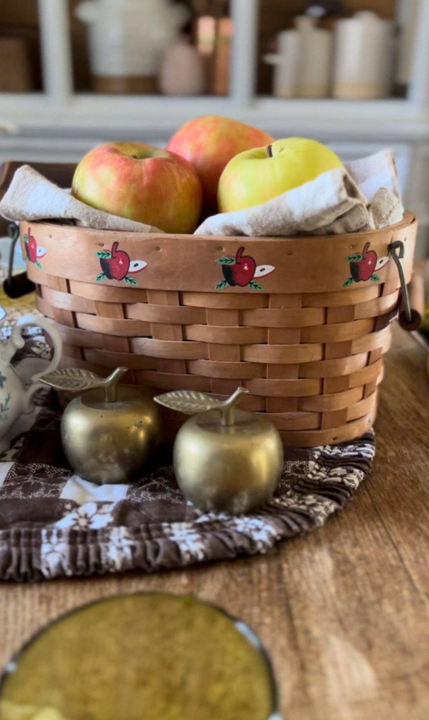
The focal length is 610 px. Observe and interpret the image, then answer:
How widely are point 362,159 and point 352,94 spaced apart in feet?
3.15

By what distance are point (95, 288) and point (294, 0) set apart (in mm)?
1302

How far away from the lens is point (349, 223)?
0.41 meters

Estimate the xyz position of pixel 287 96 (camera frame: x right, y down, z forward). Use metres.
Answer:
(0.17, -0.62, 1.43)

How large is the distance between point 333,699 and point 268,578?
0.26 feet

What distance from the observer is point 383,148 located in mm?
1467

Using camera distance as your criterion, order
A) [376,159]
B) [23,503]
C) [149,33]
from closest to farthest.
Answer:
[23,503] < [376,159] < [149,33]

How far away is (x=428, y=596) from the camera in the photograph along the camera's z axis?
1.05ft

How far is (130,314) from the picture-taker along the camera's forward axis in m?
0.44

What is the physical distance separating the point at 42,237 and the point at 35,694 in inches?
12.1

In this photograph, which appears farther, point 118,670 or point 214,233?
point 214,233

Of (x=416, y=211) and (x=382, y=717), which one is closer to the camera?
(x=382, y=717)

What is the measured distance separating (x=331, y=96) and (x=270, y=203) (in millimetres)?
1187

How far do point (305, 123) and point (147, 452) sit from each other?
1175mm

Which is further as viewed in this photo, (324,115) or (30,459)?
(324,115)

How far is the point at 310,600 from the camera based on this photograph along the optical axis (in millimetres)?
315

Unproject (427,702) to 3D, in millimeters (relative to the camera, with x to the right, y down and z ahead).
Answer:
(91, 146, 260)

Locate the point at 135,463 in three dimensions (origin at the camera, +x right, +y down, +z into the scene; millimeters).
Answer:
(-53, 69, 407)

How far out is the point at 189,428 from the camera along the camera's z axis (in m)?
0.37

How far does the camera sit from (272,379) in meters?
0.44

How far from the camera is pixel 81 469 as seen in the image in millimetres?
409

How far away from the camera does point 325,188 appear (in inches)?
14.7

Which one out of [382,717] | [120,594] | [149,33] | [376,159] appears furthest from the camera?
[149,33]
